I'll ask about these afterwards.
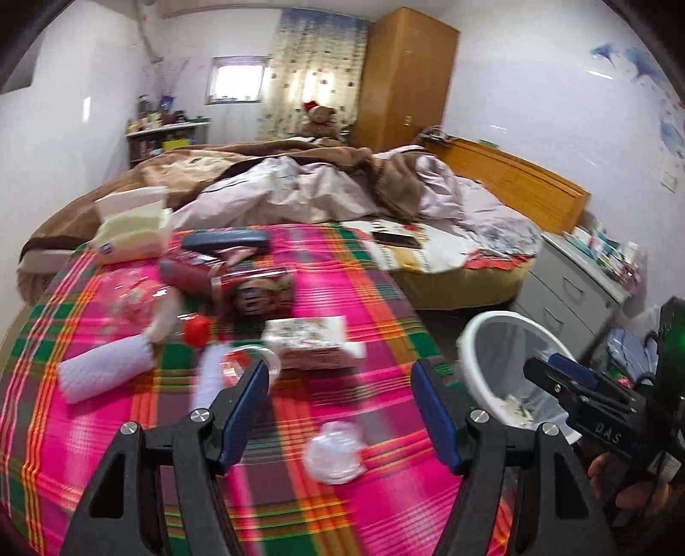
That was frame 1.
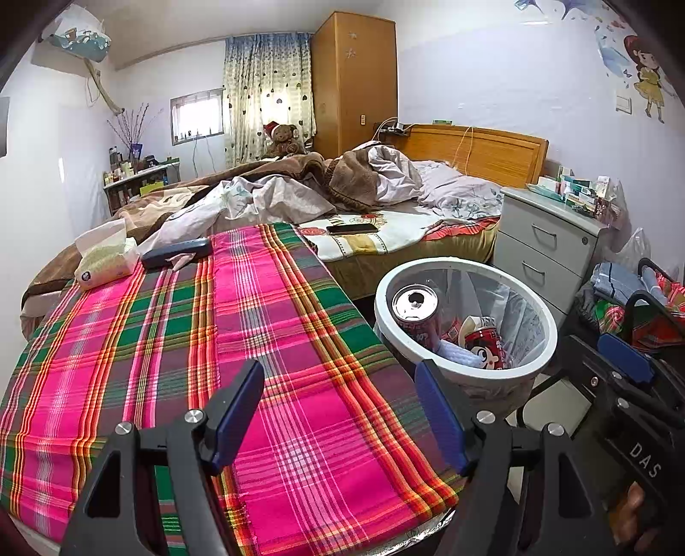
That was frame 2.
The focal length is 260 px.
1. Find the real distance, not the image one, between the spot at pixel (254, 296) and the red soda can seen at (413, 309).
Close to 192 mm.
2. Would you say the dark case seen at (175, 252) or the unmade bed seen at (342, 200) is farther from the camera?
The unmade bed, I'd say.
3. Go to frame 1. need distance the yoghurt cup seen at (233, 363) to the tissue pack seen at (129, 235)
Just about 298 mm.
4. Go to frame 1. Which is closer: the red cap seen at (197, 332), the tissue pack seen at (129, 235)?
I'd say the red cap.
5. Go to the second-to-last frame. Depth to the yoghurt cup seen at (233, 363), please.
I'd estimate 187 mm.
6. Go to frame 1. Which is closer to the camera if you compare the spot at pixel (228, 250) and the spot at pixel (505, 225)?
The spot at pixel (228, 250), by the look of it.
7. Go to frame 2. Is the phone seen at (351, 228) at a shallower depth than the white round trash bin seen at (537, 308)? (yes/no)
No
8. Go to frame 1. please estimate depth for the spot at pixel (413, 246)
Estimated at 782 mm.
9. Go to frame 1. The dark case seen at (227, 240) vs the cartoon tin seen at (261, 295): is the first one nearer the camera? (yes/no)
No
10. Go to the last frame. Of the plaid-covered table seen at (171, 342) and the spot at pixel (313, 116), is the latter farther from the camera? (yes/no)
Yes
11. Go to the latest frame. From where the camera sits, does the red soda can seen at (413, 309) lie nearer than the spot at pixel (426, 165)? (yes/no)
Yes
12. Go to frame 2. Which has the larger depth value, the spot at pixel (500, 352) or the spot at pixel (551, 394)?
The spot at pixel (551, 394) is further.
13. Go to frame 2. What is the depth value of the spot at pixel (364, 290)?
I'd say 769 mm.
